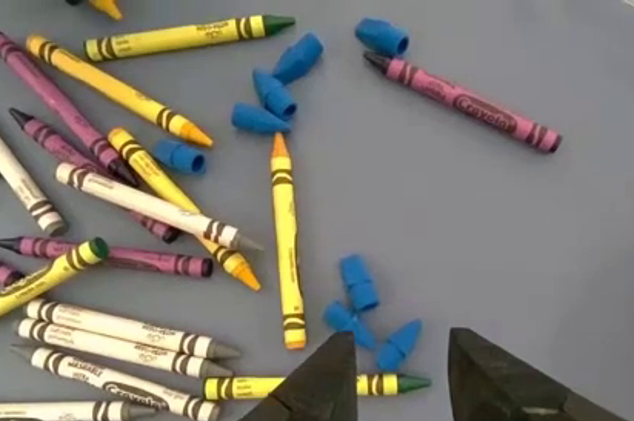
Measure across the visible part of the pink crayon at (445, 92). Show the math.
Actual size ~ 9.1 cm
Opposite edges: (364, 54), (558, 145)
Apparent size = sqrt((558 - 364)**2 + (145 - 54)**2) = 214 px
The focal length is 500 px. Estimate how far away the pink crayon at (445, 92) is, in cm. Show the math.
Distance = focal length * actual size / apparent size = 500 * 9.1 / 214 = 21.3 cm
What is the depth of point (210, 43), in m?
0.217
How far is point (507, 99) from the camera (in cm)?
21.7
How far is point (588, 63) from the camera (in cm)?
21.8
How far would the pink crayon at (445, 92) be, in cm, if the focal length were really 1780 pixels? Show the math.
Distance = focal length * actual size / apparent size = 1780 * 9.1 / 214 = 75.7 cm
